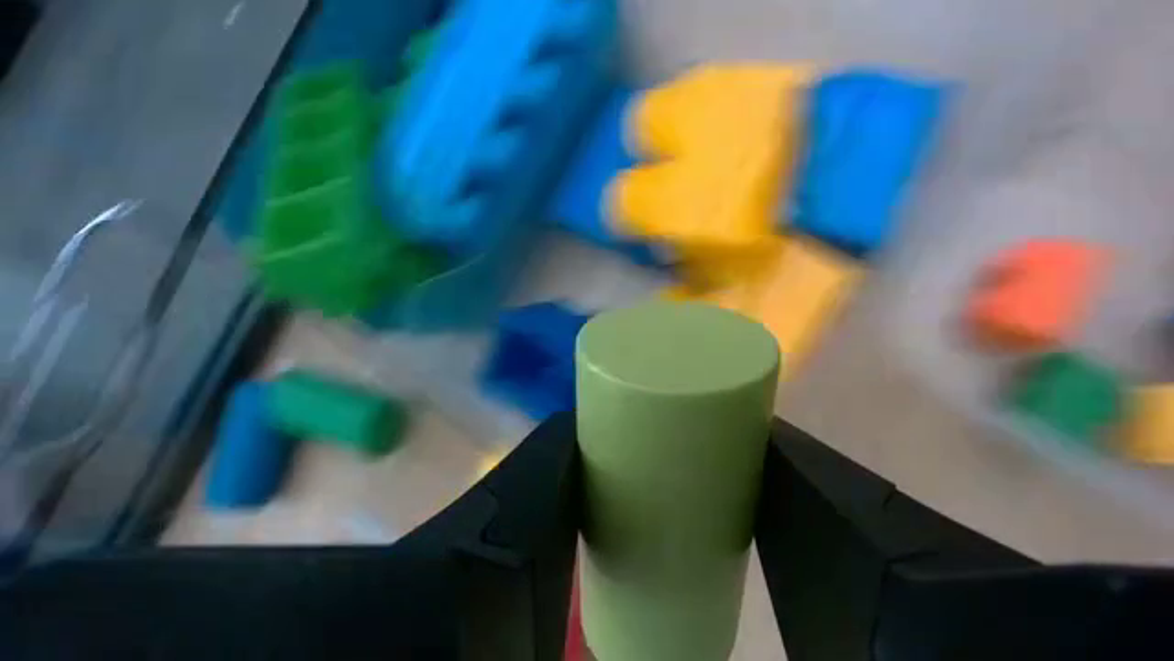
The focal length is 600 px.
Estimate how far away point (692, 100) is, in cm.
20.9
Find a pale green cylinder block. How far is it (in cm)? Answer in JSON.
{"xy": [670, 458], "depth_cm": 7.9}
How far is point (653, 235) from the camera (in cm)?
21.1
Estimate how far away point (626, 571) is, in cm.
9.0
